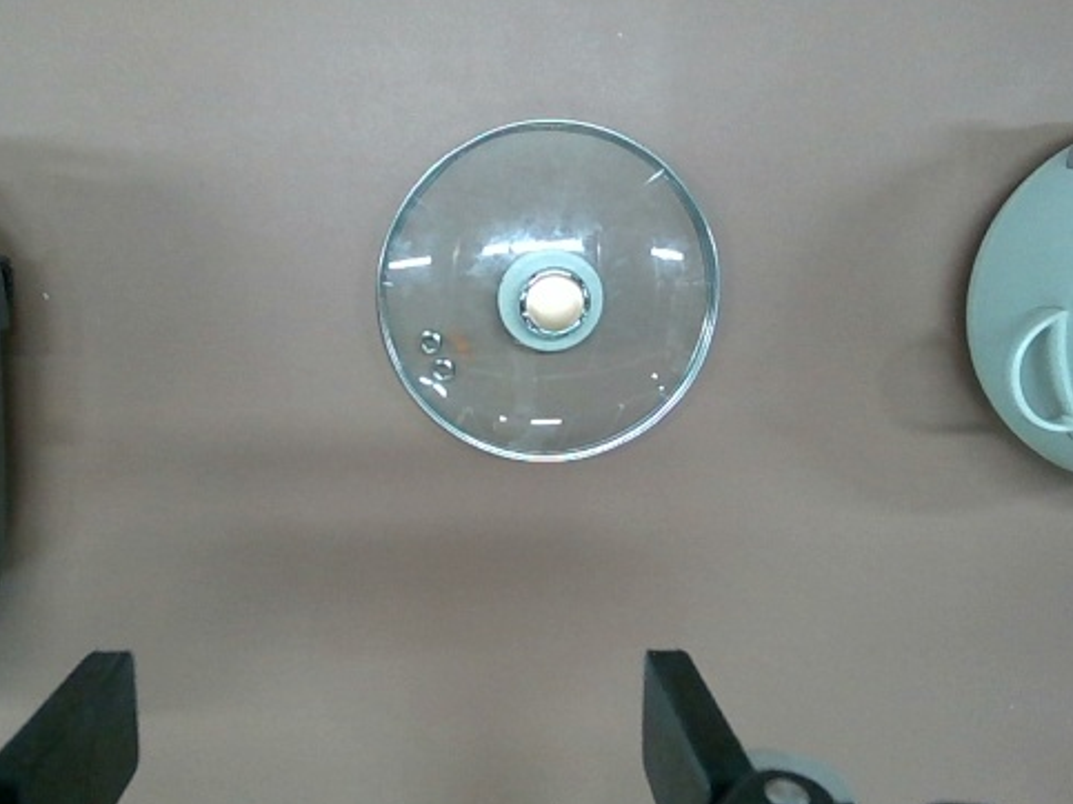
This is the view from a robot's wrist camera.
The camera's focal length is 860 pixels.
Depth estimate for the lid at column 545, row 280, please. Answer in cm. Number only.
56.1
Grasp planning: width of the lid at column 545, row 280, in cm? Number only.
23.7
